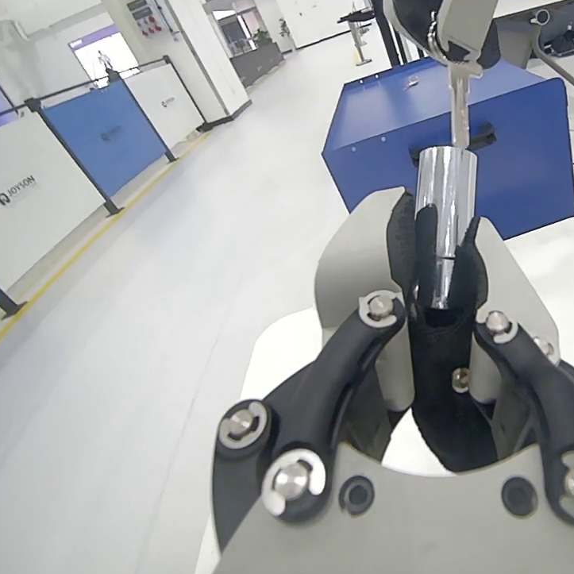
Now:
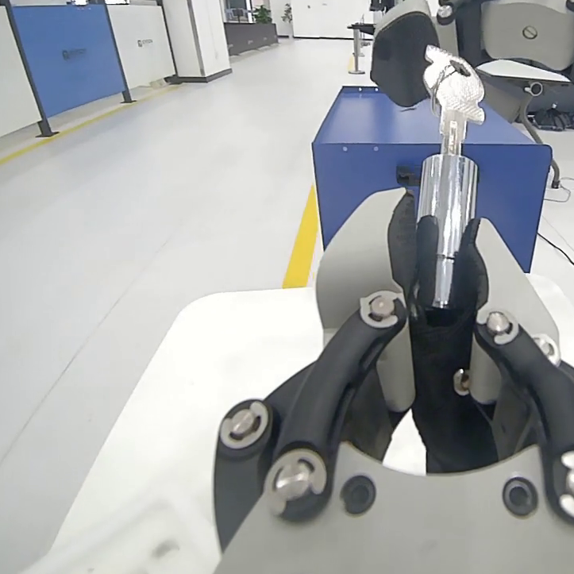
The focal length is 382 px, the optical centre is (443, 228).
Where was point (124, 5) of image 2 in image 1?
[139, 74]
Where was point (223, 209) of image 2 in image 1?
[281, 233]
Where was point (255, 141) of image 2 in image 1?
[291, 161]
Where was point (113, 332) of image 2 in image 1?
[220, 367]
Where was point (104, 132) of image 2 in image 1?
[161, 195]
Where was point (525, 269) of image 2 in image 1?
[572, 212]
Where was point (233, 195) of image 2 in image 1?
[286, 217]
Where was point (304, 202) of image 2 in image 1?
hidden
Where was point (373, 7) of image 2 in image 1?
out of view
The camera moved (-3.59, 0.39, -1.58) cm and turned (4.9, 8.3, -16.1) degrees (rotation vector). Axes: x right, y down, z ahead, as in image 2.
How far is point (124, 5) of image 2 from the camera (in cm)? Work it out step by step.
Match in image 1: (139, 74)
Lens distortion: too large to triangulate
Depth ≈ 392.6 cm
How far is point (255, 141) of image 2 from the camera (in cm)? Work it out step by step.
Match in image 1: (291, 161)
Lens distortion: small
With the camera's turn undone = (291, 161) rotated by (-4.9, -8.3, 16.1) degrees = (248, 141)
Shift in x = 248 - 255 = -7 px, too small to triangulate
Depth ≈ 315.5 cm
